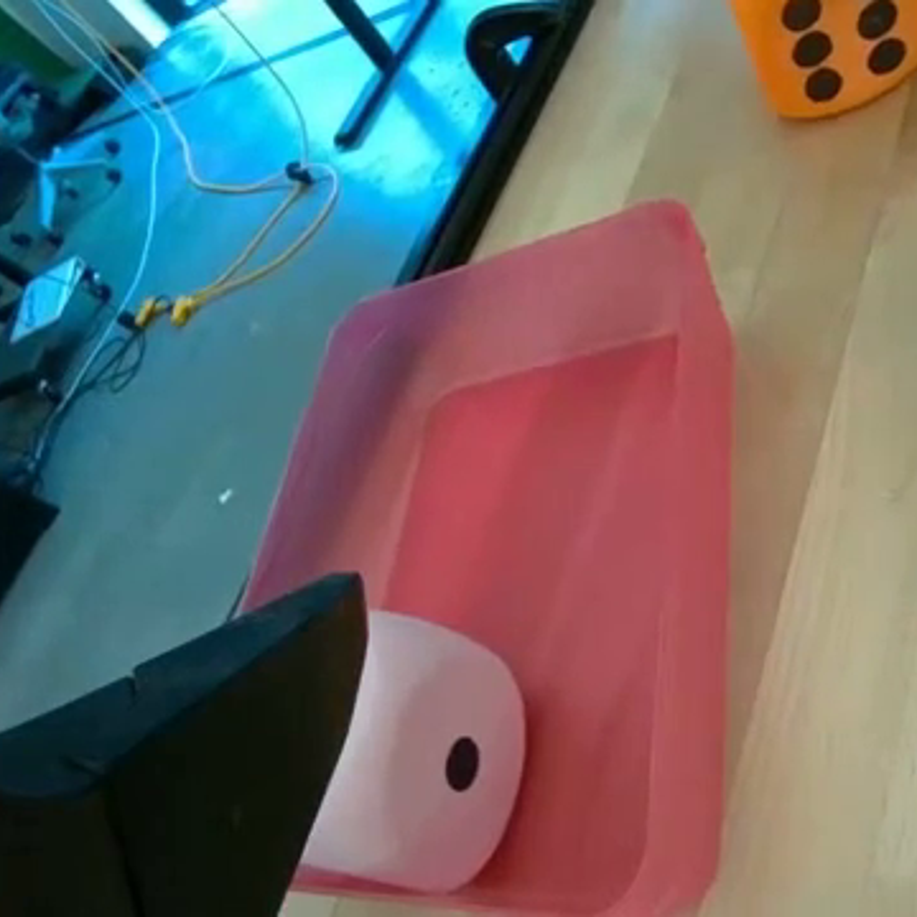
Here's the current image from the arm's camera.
Q1. How far away from the viewer does the orange die at (836, 49) sit? I need it in inches.
A1. 14.8 inches

Q2. I'm trying to aim at the pink die at (429, 773) — tell me the sideways and up/down shift. I need it in inches.
A2. 2.3 inches left, 4.9 inches down

Q3. would 10 inches of forward travel leave the gripper short of the pink die at (429, 773)
A3. no

Q4. What vertical jog, in the gripper's own frame, puts the fingertips in line with the orange die at (836, 49)? I need it in inches.
A4. 4.2 inches up

Q5. Is the orange die at (836, 49) on the left or right of the gripper as seen in the photo?
A5. right

